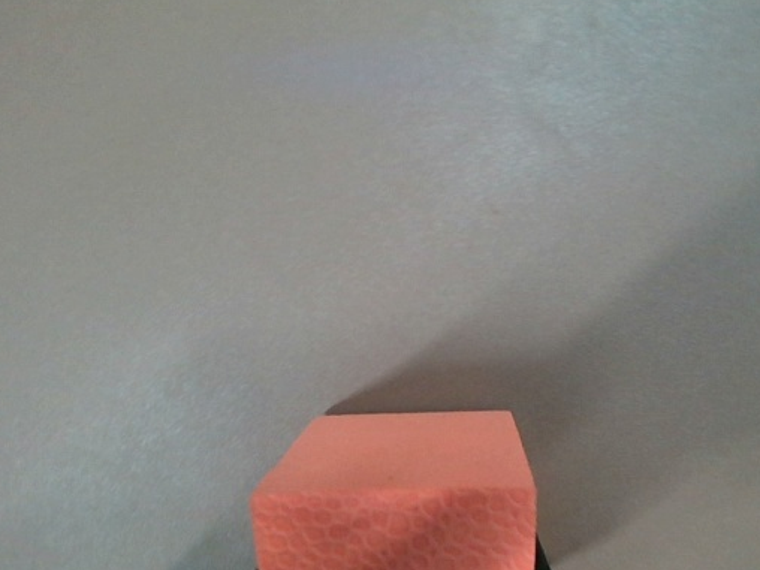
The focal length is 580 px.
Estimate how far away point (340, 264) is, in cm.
17.6
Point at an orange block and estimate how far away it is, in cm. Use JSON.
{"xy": [395, 519], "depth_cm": 11.9}
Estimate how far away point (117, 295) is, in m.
0.179
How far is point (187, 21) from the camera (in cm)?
16.7
